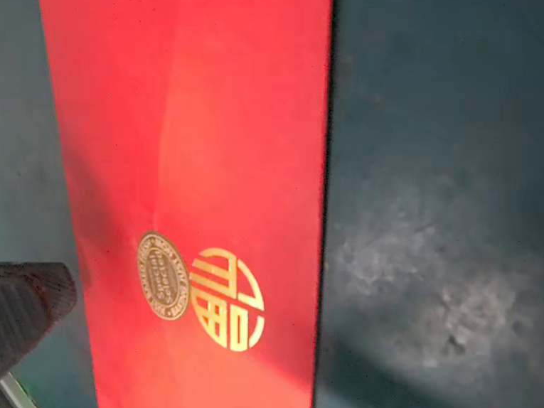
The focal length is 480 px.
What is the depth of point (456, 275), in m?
0.08
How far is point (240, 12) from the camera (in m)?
0.09
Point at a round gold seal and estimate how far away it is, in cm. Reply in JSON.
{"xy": [157, 255], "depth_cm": 13.8}
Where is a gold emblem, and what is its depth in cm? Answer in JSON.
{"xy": [228, 308], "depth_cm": 12.2}
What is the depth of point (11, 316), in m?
0.12
